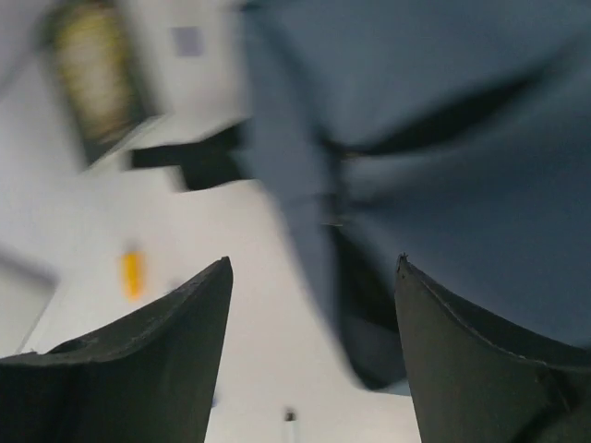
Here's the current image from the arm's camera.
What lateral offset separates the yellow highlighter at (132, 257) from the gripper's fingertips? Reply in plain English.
Estimate: 24.0 cm left.
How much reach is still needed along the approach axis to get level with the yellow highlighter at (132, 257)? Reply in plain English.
That'd be 21.1 cm.
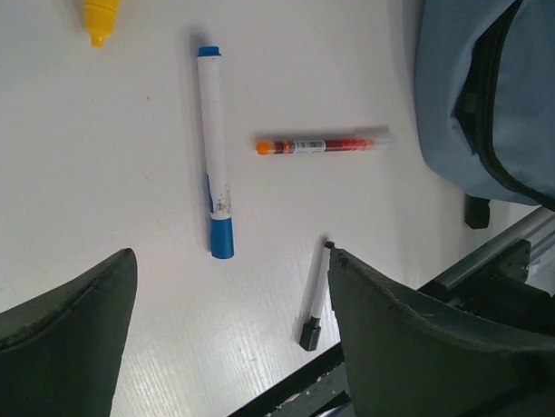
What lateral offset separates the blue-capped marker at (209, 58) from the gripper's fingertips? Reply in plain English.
Estimate: 1.5 cm left.
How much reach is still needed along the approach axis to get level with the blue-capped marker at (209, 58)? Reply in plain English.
That'd be 14.3 cm.
